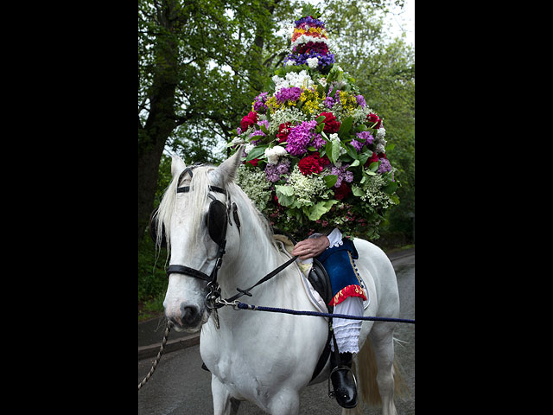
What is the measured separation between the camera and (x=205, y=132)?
1091 cm

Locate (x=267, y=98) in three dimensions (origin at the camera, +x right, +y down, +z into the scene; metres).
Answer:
(-0.08, -0.91, 3.38)

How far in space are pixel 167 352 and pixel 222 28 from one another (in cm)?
652

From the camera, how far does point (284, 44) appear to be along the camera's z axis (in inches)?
477

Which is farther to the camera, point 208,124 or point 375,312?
point 208,124

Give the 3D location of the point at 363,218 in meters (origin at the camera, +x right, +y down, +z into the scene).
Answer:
(0.66, 0.08, 3.08)

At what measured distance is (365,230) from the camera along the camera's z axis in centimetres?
333

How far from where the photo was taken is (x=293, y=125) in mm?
2984

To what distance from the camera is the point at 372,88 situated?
15297 millimetres

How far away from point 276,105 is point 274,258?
1.21 meters

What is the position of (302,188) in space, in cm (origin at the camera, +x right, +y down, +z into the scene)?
(18, -13, 276)

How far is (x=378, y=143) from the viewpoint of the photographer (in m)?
3.22

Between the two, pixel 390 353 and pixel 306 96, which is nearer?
pixel 306 96

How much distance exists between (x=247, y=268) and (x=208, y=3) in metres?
7.08

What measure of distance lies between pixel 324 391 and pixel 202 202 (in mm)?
3884

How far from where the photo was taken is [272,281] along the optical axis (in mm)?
2680

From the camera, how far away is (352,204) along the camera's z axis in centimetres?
303

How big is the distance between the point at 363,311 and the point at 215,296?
138 centimetres

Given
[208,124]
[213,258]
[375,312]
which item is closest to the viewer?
[213,258]

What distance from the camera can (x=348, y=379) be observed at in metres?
2.77

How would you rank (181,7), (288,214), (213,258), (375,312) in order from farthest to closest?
(181,7) → (375,312) → (288,214) → (213,258)

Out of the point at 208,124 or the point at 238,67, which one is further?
the point at 208,124

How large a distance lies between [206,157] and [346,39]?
903 centimetres
